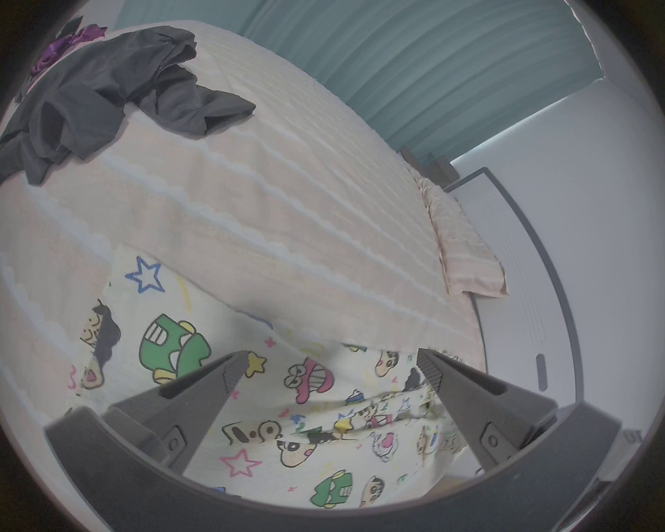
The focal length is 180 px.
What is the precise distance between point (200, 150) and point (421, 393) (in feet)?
1.439

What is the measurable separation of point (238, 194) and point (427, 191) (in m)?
0.886

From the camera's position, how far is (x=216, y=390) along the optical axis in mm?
60

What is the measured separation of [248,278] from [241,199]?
8.9 centimetres

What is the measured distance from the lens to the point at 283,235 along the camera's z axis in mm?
196

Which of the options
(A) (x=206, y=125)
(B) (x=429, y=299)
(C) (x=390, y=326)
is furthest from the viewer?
(B) (x=429, y=299)

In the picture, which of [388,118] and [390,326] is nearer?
[390,326]

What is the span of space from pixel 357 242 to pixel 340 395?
215 mm

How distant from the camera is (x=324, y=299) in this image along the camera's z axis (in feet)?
0.650

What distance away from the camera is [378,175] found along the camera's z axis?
1.638 feet

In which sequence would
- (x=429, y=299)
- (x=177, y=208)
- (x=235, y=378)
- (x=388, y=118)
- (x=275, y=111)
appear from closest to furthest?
(x=235, y=378) < (x=177, y=208) < (x=275, y=111) < (x=429, y=299) < (x=388, y=118)

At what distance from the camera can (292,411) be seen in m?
0.126

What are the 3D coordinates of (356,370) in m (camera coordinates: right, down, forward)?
(0.029, 0.119, 0.188)

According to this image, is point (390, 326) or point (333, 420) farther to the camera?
point (390, 326)

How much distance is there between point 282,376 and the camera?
0.449 ft

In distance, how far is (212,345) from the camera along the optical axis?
11.1cm

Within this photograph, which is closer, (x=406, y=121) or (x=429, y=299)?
(x=429, y=299)

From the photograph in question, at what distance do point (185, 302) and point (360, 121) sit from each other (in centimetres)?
103.9

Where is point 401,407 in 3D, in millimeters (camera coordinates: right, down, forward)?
(91, 184, 186)

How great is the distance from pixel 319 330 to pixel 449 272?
1.933 feet

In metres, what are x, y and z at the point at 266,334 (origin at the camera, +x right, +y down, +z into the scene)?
(-0.056, 0.058, 0.143)

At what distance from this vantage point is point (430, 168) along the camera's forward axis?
4.193ft

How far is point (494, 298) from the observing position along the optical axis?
672 mm
